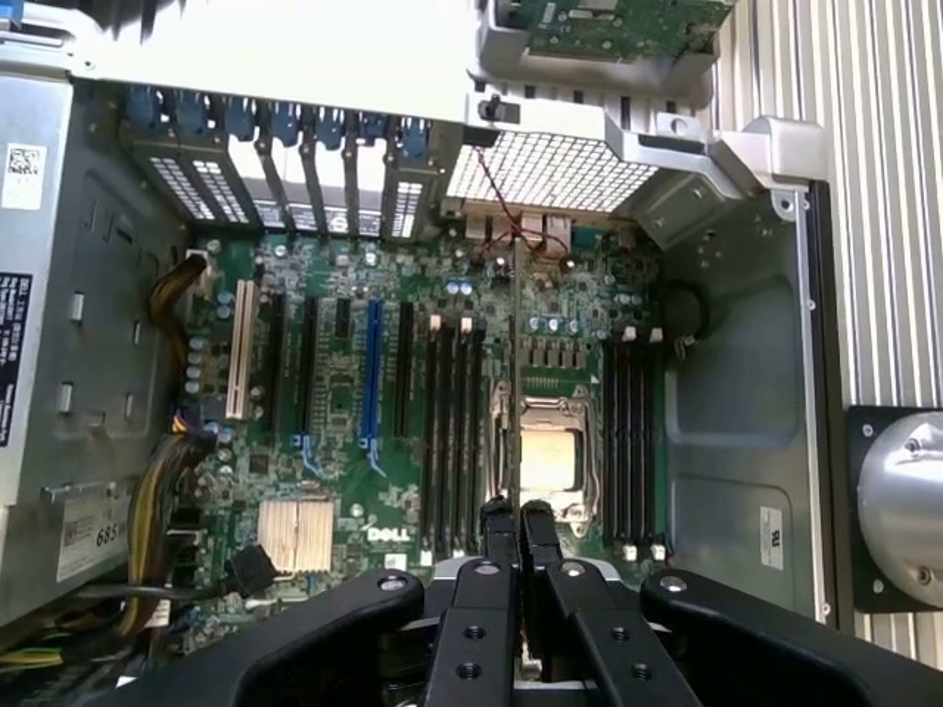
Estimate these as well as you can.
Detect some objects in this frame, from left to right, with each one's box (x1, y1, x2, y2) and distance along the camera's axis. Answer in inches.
black power cable bundle: [0, 432, 215, 670]; 10.8 in
black power cable bundle: [149, 253, 208, 371]; 11.9 in
green circuit board: [183, 233, 659, 650]; 14.0 in
black cable connector: [222, 545, 277, 598]; 12.1 in
green circuit board: [516, 0, 732, 62]; 16.3 in
black mounting plate: [846, 405, 939, 614]; 17.5 in
silver metal cylinder: [858, 412, 943, 607]; 17.0 in

